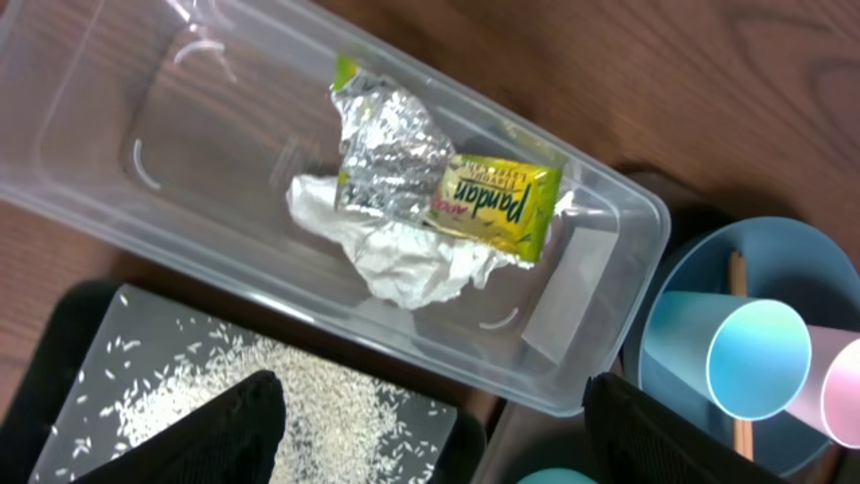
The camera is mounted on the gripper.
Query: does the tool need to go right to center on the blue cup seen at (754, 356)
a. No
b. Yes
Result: b.
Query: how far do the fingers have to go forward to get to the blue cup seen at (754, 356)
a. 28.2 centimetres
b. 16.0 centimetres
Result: b.
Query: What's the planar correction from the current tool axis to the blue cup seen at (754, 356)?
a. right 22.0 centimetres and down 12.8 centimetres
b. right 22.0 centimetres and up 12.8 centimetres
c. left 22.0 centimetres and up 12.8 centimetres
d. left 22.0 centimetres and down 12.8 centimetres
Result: a.
